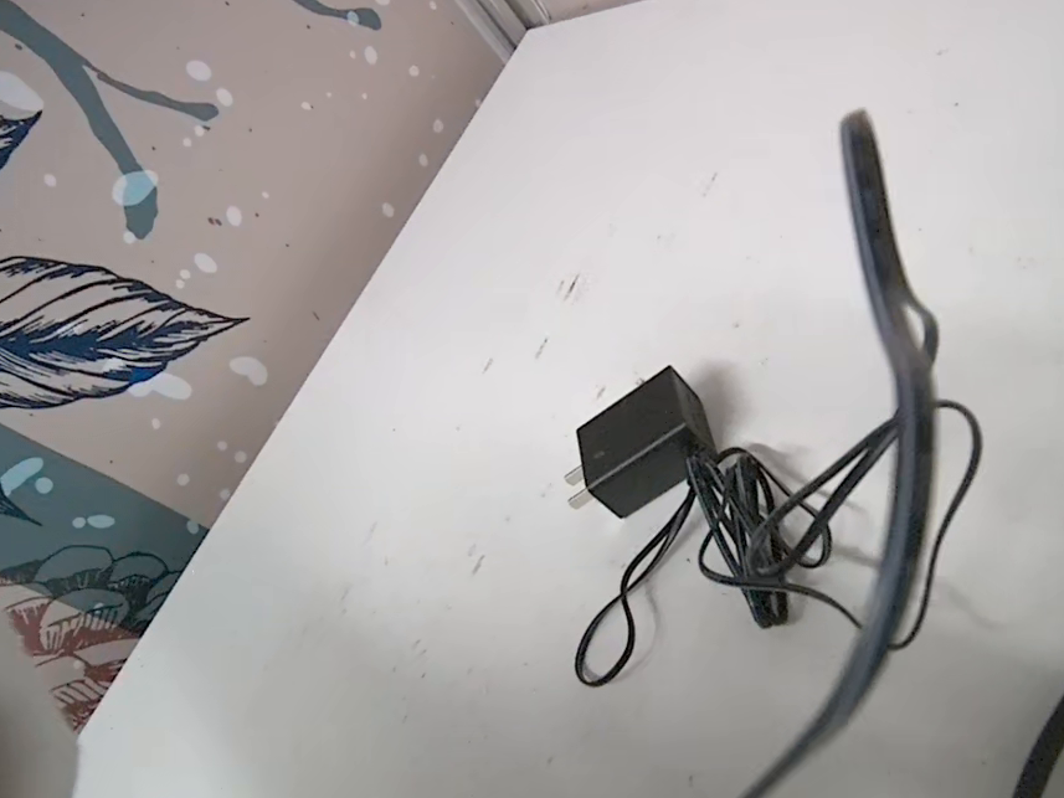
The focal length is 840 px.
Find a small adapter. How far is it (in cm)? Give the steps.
Location: (637, 446)
Endpoints: (605, 410), (664, 493)
Size in the image = √((664 - 605)² + (493 - 410)²) = 102 px
True size ≈ 4.0 cm
Depth = focal length × true size / size in the image = 840 × 4.0 / 102 = 32.9 cm
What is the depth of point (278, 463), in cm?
56.2
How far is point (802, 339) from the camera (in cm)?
33.6
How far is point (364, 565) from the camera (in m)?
0.45
